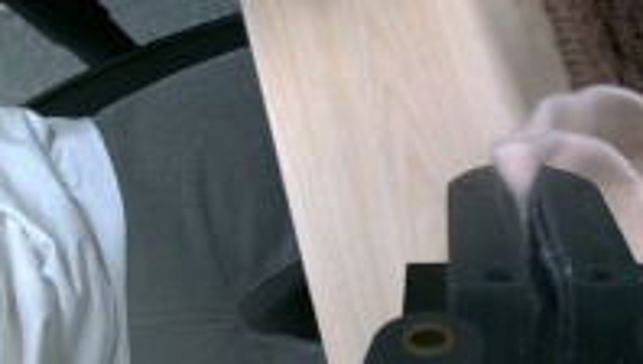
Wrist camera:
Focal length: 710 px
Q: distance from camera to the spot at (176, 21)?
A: I'd estimate 131 centimetres.
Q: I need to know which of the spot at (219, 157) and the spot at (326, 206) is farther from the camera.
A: The farther one is the spot at (219, 157).
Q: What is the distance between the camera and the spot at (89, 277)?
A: The camera is 47 centimetres from the spot at (89, 277).
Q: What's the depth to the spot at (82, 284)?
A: 46 centimetres, roughly.
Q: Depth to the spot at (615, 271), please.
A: Depth: 8 centimetres.
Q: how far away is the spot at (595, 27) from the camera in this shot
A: Its depth is about 32 centimetres.
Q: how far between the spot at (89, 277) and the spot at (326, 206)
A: Roughly 18 centimetres in a straight line.
